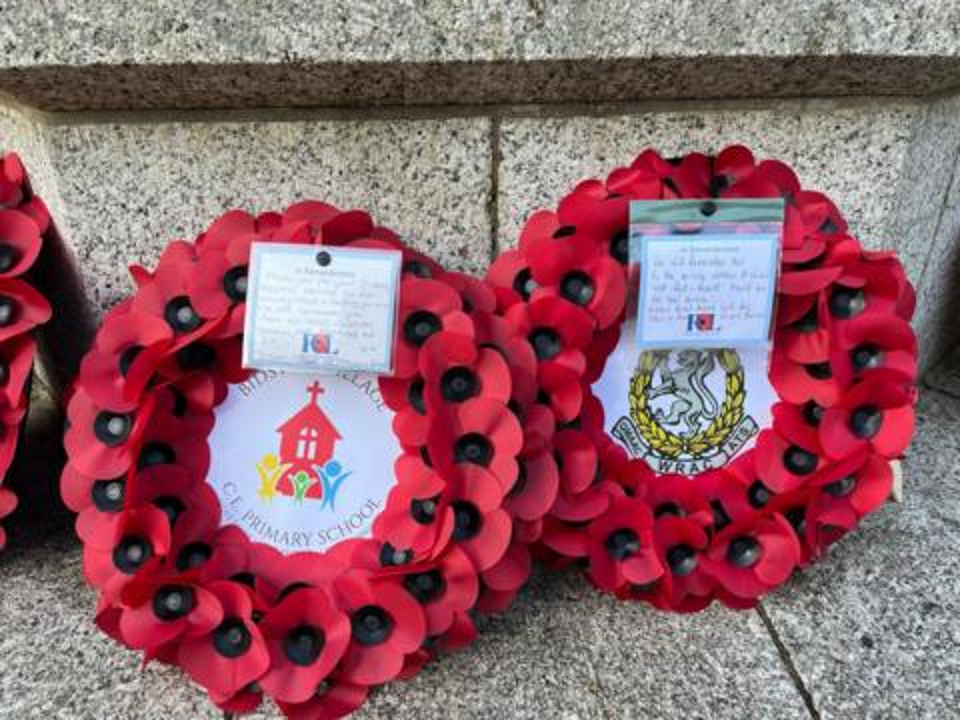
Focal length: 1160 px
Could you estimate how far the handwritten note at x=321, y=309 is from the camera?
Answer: Approximately 105.8 centimeters.
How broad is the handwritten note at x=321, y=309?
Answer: Approximately 13.5 centimeters.
